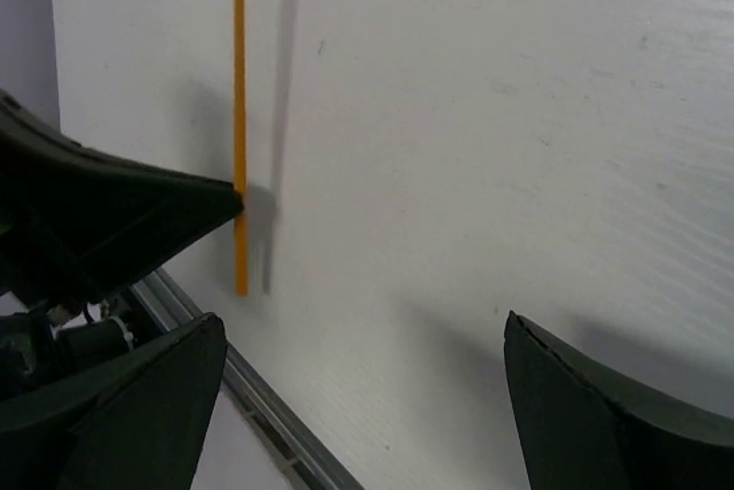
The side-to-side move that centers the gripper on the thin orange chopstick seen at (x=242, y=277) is 3 inches left.
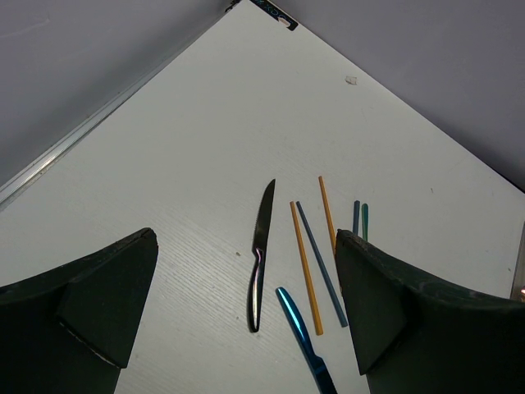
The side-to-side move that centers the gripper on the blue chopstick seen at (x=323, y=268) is 4 inches right.
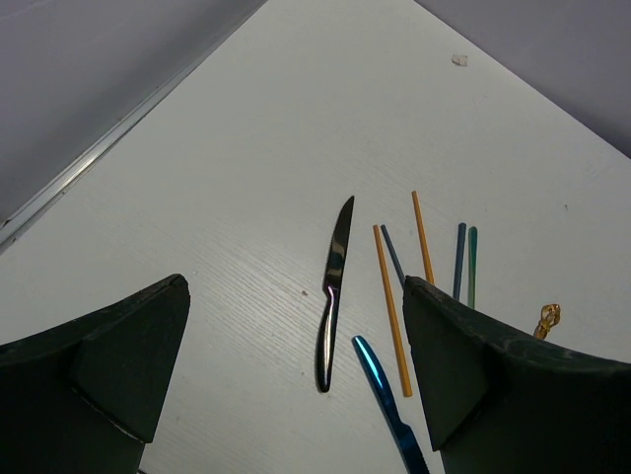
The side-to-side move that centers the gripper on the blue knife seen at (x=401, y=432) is 4 inches right.
